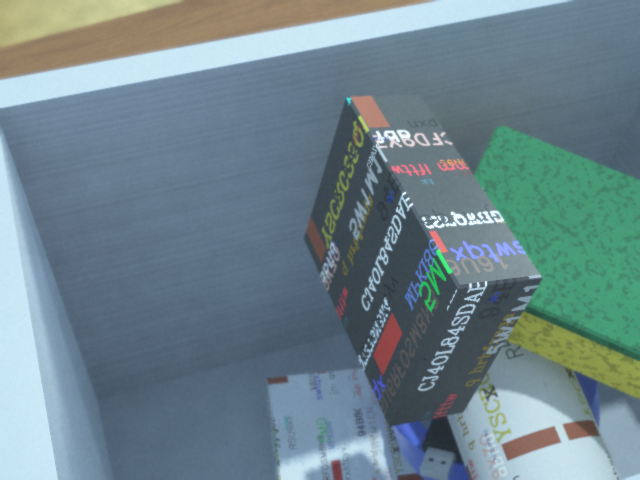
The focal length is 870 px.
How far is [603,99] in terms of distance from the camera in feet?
1.287

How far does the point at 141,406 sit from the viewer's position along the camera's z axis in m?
0.458

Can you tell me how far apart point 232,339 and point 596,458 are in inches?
8.07

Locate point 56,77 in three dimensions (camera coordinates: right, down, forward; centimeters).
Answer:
(-8.9, -5.5, 29.4)

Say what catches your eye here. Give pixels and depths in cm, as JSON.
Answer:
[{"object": "box", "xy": [414, 258], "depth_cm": 26.2}]

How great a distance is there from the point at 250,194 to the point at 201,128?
0.049m

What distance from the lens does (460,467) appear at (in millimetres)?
368

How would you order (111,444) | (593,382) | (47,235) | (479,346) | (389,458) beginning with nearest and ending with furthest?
(479,346), (47,235), (593,382), (389,458), (111,444)

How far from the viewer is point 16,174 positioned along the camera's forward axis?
303 millimetres

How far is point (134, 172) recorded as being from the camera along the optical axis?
0.329 m

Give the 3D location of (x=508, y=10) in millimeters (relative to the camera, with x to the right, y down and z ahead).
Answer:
(71, -87, 328)

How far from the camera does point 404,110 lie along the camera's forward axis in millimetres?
297

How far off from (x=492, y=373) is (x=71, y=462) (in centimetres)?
15.6

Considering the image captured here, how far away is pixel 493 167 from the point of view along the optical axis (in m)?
0.330

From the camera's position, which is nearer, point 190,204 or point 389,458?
point 190,204

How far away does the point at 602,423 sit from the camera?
467 mm

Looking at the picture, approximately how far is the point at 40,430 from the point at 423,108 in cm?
16.3

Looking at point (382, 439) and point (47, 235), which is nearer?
point (47, 235)
